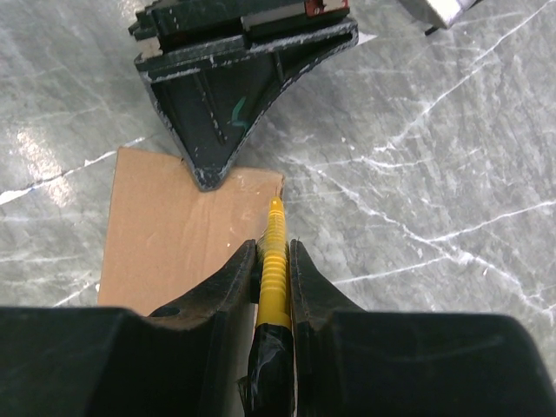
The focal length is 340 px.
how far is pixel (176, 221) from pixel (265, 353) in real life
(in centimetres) 13.6
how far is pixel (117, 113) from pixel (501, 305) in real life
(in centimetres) 40.8
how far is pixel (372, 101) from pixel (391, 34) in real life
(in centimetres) 6.4
